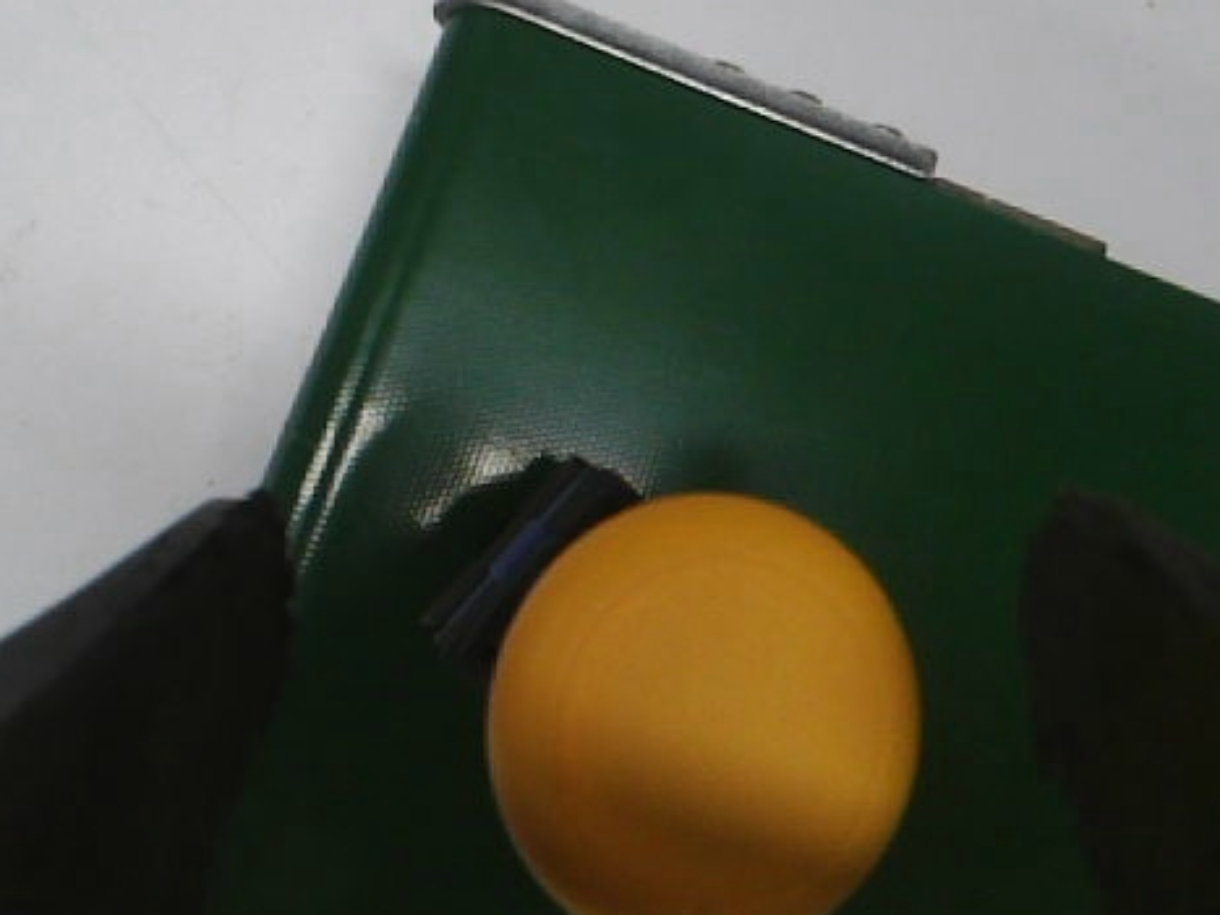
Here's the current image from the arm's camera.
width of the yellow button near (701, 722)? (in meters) 0.042 m
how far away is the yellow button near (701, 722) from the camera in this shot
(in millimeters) 118 mm
